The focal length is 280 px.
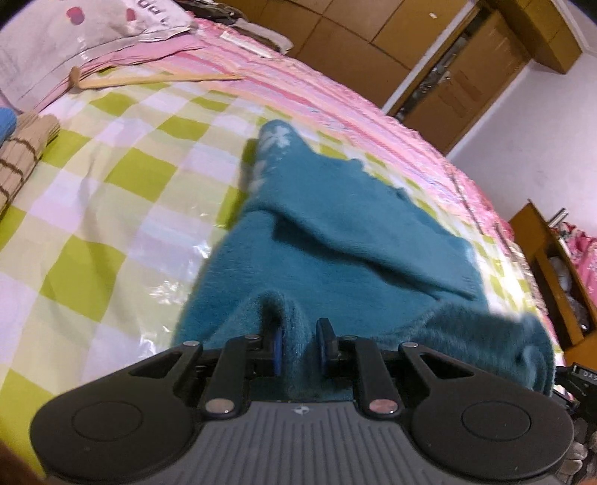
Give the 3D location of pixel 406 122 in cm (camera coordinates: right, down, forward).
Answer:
(105.1, -135.8, 240.4)

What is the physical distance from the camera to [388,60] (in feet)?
5.497

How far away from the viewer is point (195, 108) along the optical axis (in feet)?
1.080

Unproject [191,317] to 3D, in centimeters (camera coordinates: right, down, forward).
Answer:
(-6.9, 3.7, 16.4)

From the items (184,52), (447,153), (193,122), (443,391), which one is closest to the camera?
(443,391)

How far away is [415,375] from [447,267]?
0.309m

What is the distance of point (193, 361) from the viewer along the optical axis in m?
0.081

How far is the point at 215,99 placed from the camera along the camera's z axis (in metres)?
0.391

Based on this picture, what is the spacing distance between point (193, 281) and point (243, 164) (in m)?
0.158

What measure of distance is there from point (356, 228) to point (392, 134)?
2.385ft

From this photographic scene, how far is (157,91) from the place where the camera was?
31.7 cm

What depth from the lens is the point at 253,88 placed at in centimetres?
52.4

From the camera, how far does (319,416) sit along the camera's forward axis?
57mm

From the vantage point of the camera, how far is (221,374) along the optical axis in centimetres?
7.3

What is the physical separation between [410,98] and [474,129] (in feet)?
2.893

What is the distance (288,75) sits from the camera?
70.4cm

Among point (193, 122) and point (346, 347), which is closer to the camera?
point (346, 347)

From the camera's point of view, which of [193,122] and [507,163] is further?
[507,163]

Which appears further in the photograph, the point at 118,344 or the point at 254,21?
the point at 254,21

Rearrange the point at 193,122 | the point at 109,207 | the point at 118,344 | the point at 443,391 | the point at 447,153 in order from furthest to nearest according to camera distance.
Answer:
the point at 447,153
the point at 193,122
the point at 109,207
the point at 118,344
the point at 443,391

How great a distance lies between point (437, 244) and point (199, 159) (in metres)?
0.327

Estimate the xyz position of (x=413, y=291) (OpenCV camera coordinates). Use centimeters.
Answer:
(12.7, 3.7, 29.4)

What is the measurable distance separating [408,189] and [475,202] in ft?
2.270
